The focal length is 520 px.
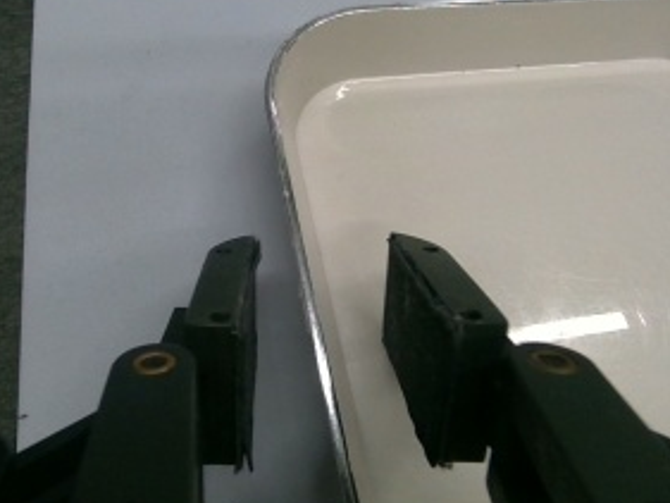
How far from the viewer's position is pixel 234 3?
0.489 ft

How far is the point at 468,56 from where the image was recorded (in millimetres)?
151

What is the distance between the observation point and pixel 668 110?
159 millimetres

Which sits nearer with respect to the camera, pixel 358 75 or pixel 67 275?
pixel 67 275

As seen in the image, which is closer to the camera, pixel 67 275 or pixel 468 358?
pixel 468 358

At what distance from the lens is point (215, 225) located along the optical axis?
11.9cm

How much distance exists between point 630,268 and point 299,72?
9.3 cm

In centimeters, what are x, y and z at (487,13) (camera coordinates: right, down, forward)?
(4.0, -6.3, 14.2)

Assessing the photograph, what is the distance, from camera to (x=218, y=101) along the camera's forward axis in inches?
5.27

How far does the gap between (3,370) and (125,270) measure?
70.5 centimetres

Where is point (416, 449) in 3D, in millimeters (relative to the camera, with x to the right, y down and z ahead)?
(16, 39, 105)

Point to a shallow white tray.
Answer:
(528,179)

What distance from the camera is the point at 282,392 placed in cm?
10.6

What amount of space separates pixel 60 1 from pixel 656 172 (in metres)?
0.171

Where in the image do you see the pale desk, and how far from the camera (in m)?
(132,118), 0.127 m

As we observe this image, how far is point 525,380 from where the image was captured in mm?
64

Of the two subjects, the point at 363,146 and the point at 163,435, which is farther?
the point at 363,146

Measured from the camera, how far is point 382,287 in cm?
11.8

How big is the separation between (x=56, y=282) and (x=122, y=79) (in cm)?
5.8
